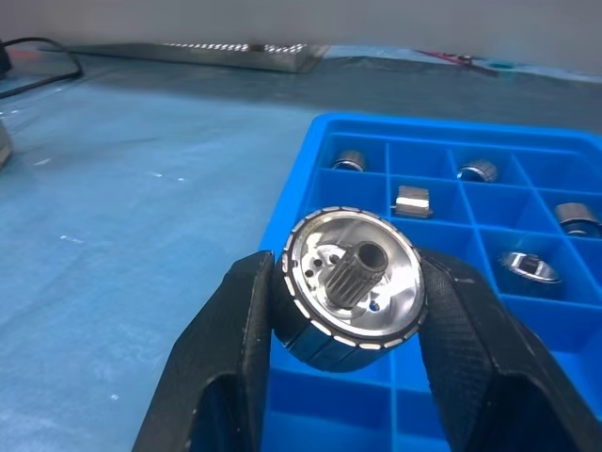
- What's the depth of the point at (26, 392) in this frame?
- 6.8 inches
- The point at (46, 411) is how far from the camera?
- 6.5 inches
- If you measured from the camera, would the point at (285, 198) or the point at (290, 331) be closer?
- The point at (290, 331)
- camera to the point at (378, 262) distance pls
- 3.1 inches
